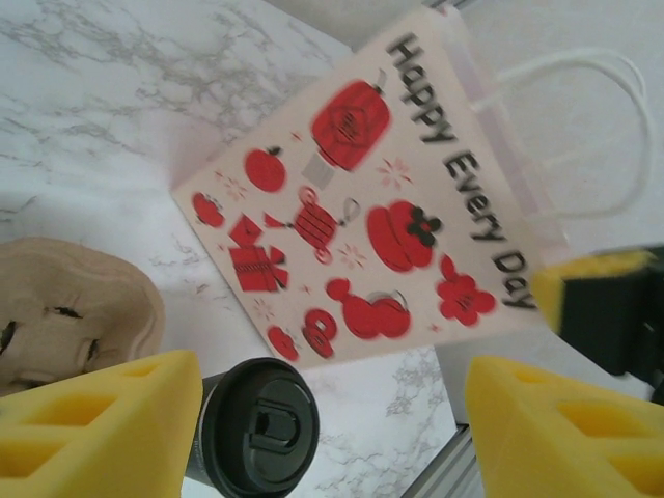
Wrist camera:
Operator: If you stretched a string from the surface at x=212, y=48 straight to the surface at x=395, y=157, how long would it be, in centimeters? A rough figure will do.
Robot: 33 cm
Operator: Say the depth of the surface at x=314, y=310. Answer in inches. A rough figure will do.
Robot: 14 in
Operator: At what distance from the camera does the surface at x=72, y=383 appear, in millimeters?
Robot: 74 mm
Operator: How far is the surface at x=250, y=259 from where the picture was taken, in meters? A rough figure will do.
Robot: 0.37 m
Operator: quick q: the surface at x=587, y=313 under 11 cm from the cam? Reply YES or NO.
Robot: NO
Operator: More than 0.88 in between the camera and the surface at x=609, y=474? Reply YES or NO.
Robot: YES
